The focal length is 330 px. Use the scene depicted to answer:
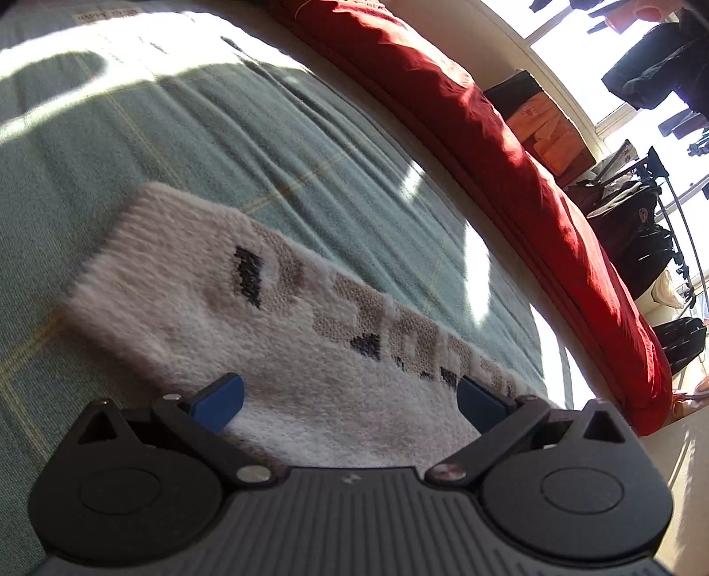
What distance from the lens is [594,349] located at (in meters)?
0.642

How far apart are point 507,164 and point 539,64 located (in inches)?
71.94

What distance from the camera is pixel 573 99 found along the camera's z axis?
4.961 feet

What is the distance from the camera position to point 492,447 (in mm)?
66

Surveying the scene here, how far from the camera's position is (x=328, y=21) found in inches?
18.80

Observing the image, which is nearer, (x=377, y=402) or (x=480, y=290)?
(x=377, y=402)

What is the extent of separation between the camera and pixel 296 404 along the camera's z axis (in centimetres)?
15.7

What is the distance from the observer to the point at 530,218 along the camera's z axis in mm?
559

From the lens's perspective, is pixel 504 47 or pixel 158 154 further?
pixel 504 47

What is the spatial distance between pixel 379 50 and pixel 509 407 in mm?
643

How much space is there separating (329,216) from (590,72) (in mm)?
2427

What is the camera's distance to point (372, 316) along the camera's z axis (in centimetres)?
22.8

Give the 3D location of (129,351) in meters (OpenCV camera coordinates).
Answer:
(-0.096, 0.023, 0.119)

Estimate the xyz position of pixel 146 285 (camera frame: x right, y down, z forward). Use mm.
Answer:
(-95, -7, 132)

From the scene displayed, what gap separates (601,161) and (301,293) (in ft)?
7.978

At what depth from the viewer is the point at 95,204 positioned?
136 millimetres

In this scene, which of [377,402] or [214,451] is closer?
[214,451]

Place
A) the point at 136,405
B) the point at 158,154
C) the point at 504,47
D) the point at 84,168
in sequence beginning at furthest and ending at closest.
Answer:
the point at 504,47, the point at 158,154, the point at 84,168, the point at 136,405

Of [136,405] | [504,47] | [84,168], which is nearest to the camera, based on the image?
[136,405]

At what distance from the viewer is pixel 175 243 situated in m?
0.151

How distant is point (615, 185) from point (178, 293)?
1955 millimetres

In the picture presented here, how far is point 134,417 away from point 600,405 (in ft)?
0.446

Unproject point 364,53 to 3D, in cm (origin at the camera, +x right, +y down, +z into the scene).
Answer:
(2.6, -46.7, 50.2)
